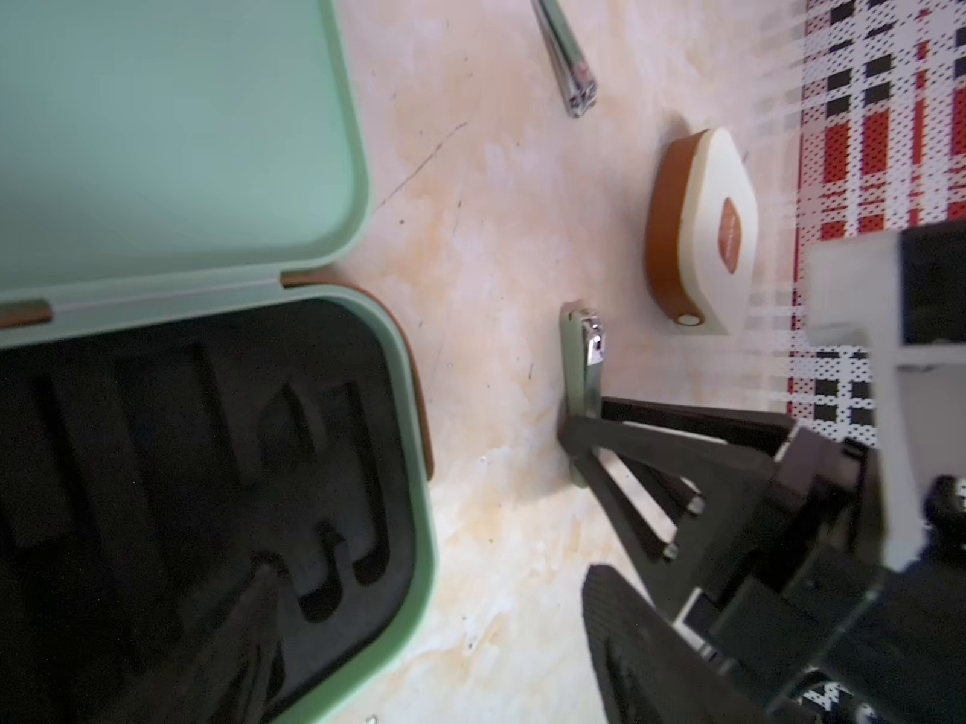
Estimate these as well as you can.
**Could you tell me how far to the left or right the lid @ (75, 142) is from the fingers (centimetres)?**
left 7.2 centimetres

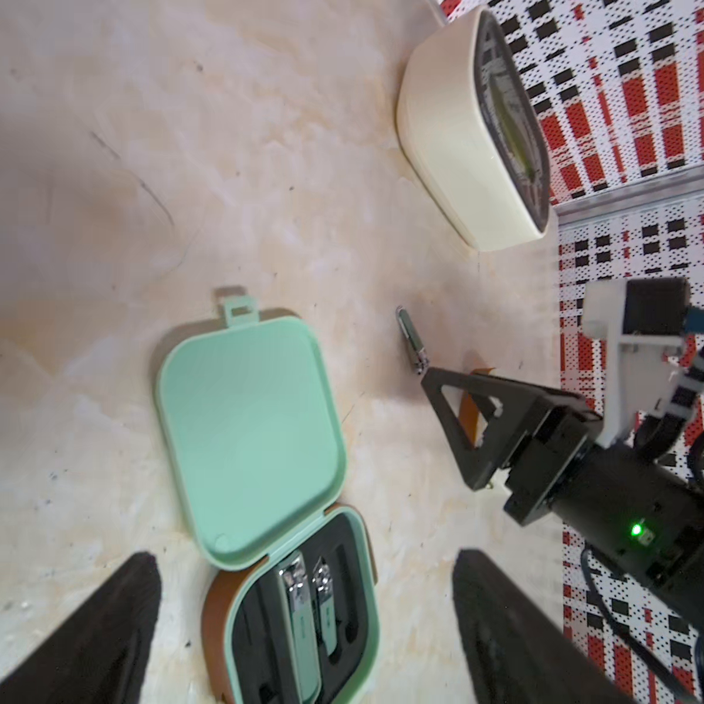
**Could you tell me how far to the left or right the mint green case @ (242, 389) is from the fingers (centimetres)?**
left 3.1 centimetres

